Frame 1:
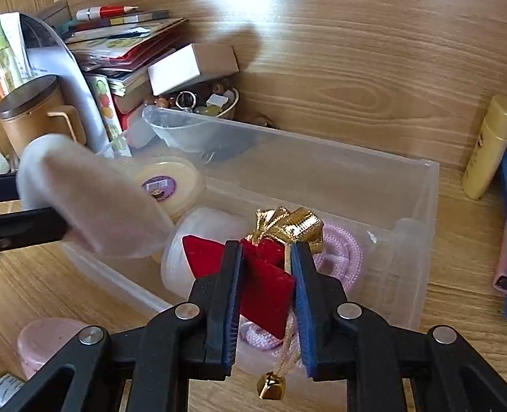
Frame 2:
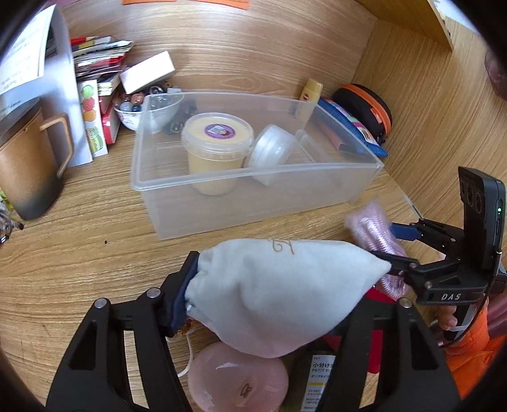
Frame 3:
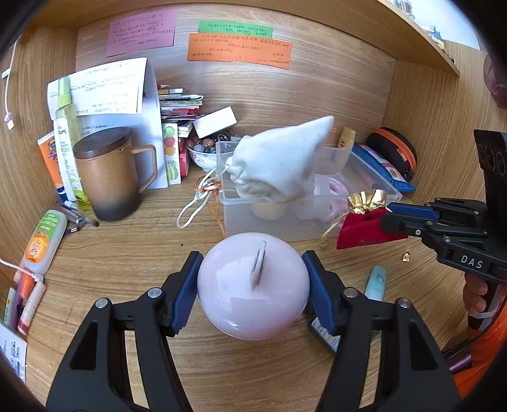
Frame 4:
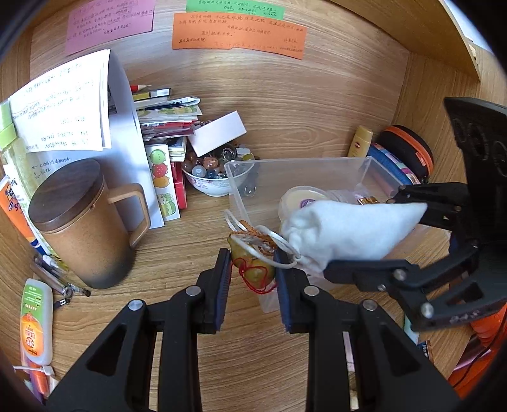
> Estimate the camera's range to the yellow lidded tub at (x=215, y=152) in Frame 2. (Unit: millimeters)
Around 153 millimetres.
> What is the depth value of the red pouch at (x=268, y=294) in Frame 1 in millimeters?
Around 111 millimetres.
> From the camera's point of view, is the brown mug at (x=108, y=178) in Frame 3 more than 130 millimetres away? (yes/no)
Yes.
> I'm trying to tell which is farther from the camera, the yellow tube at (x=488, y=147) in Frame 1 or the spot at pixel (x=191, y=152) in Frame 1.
The spot at pixel (x=191, y=152) in Frame 1.
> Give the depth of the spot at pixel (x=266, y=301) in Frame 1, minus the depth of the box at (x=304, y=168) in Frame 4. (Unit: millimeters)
-148 millimetres.
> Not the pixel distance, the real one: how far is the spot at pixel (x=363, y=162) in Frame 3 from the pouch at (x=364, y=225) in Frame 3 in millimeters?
Around 196 millimetres.
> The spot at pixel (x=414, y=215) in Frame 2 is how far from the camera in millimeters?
Around 292 millimetres.
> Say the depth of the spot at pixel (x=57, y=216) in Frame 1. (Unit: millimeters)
Around 139 millimetres.
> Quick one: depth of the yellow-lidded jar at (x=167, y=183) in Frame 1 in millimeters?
Around 220 millimetres.
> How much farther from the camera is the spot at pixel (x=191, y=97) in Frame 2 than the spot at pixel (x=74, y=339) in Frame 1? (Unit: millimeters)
142 millimetres.
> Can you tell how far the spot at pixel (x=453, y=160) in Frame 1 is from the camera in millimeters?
Around 292 millimetres.
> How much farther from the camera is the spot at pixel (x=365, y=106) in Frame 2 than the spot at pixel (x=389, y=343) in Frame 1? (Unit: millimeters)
252 millimetres.
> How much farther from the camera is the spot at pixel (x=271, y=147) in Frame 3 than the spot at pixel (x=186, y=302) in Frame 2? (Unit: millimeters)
66 millimetres.
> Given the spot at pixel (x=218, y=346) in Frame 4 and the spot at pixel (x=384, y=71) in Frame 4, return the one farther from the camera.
The spot at pixel (x=384, y=71) in Frame 4.
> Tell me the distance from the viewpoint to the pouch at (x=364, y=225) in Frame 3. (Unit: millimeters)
Around 160 millimetres.
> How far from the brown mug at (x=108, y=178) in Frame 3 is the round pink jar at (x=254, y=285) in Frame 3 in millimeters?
Around 225 millimetres.
